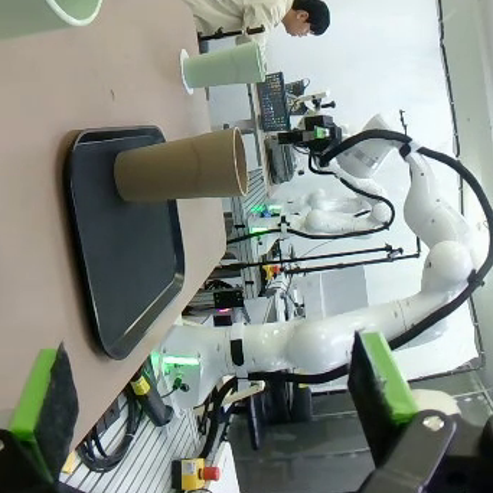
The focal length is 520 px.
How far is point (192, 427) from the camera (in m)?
1.17
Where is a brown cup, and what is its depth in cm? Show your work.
Pixel: (203, 165)
Edges: (176, 140), (184, 198)
Size in the image = √((184 - 176)² + (198 - 140)²) = 59 px
Actual size ≈ 7.1 cm
Distance = focal length × actual size / size in the image = 520 × 7.1 / 59 = 62.6 cm
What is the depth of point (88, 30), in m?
0.63
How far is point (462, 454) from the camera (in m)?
0.08
